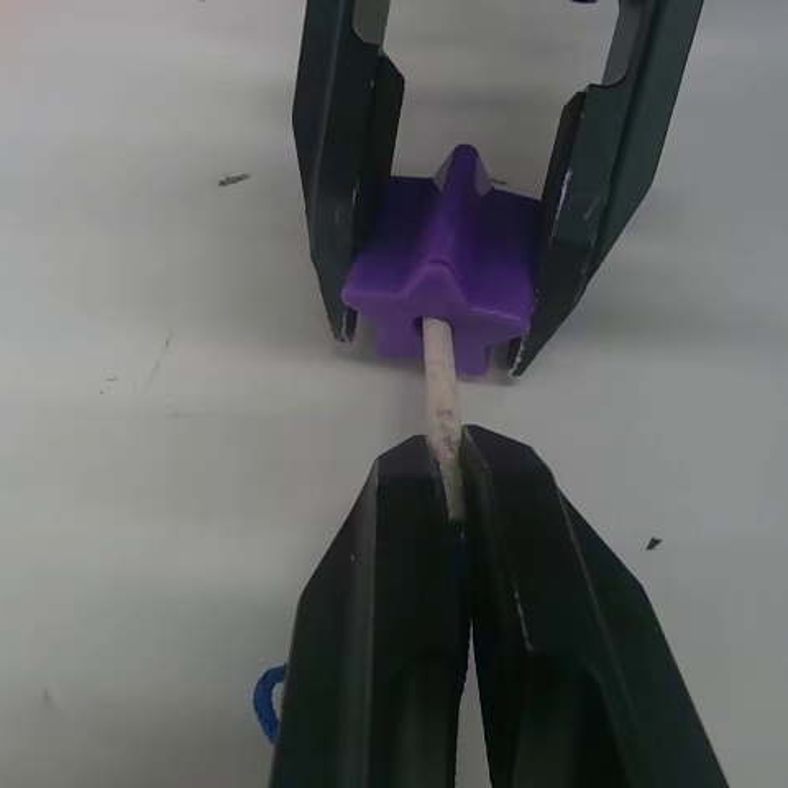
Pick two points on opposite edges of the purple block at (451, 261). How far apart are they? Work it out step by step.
True span: about 3.2 cm
Endpoints: (375, 226), (534, 300)
Span in pixels = sqrt((534 - 375)^2 + (300 - 226)^2) = 175 px
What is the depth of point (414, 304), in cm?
11.1
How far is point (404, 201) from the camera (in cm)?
12.0
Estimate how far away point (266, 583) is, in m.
0.110
